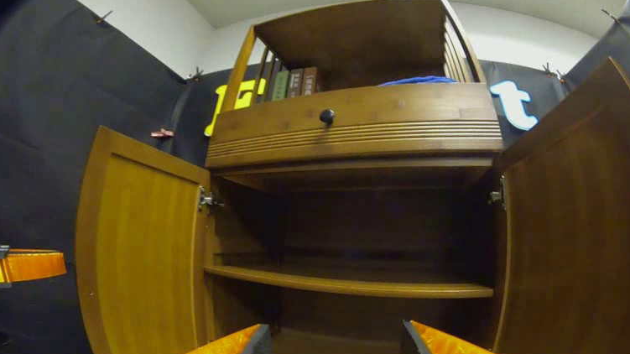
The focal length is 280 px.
[request] Point to the shoe cabinet, then give the depth in meters. Don't guess: give N/A if it isn't shown.
[reply] (x=352, y=140), 0.425 metres
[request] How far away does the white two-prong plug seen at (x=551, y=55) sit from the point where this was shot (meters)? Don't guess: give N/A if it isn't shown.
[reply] N/A
